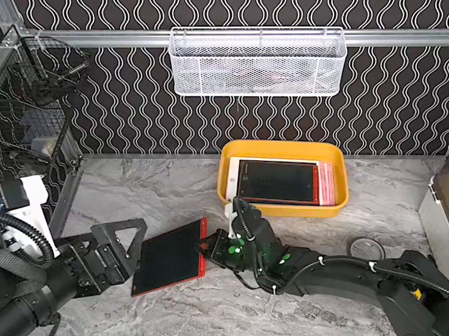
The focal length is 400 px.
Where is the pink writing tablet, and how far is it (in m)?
(327, 188), 1.125 m
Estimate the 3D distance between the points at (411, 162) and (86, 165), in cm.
99.7
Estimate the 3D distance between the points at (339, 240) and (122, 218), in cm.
58.6
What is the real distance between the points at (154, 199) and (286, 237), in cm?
38.8
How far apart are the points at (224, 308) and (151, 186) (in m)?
0.431
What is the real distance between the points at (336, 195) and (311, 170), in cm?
10.4
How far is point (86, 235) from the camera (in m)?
0.531
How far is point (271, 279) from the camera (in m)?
0.700
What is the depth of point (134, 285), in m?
0.945
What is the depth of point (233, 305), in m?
0.930
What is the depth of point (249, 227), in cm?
70.5
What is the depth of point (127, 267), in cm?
43.3
